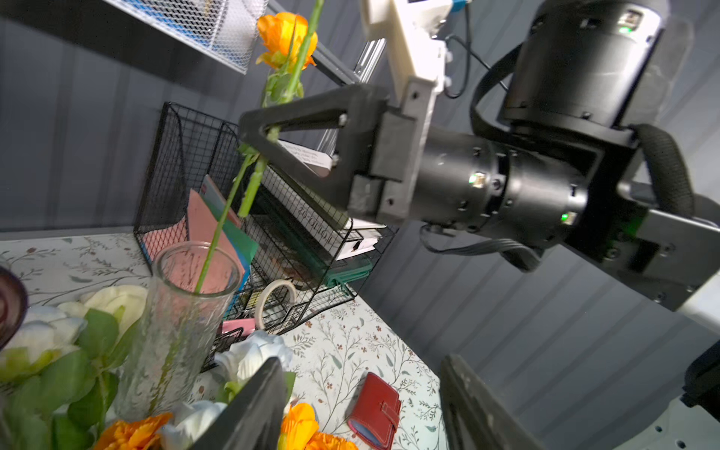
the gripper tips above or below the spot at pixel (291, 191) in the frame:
Below.
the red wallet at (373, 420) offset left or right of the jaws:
Right by 23 mm.
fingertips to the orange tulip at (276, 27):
341 mm.
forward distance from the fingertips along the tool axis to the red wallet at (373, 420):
166 mm.
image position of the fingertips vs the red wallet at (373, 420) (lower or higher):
Higher.
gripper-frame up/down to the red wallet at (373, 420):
Down by 359 mm.
